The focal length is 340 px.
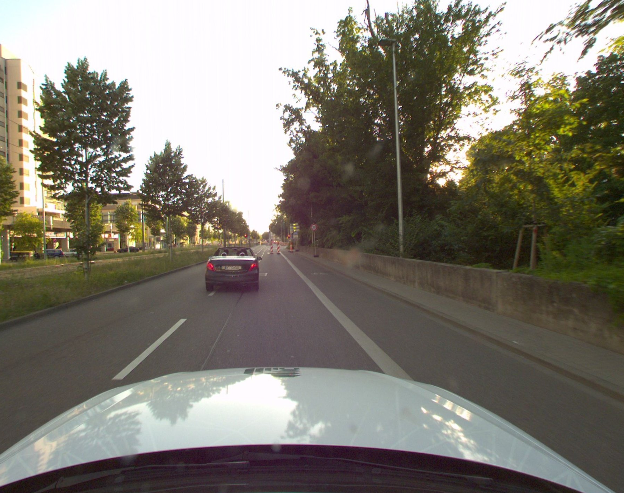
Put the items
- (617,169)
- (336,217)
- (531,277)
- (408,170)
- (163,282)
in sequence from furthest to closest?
(336,217) → (408,170) → (163,282) → (617,169) → (531,277)

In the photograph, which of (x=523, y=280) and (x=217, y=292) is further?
(x=217, y=292)

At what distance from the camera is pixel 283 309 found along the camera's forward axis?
300 inches

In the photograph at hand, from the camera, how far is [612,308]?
467 centimetres

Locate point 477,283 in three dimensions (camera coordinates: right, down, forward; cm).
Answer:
(329, 74, 746)

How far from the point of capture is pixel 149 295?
917 centimetres

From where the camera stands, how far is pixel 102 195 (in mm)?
11142

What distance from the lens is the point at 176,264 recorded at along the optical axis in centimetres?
1756

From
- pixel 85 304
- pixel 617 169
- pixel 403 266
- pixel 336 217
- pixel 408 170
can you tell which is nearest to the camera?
pixel 617 169

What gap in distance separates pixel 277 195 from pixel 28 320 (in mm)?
41552

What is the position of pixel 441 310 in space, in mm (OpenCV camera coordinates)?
(2517, 1259, 7250)

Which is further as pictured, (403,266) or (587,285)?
(403,266)

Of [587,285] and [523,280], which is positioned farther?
[523,280]

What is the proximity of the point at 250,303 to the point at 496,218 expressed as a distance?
7011 millimetres

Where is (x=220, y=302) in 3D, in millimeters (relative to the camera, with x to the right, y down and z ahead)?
(-2353, 1390, 8374)

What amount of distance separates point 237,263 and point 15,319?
5320mm

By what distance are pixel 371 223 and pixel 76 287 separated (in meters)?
13.3

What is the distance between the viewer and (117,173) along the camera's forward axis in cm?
1089

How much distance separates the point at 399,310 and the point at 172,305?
5262 millimetres

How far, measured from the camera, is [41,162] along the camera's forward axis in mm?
9712

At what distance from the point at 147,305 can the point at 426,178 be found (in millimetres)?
13215

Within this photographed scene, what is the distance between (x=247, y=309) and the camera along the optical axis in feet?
24.7

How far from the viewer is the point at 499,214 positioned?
9856 mm
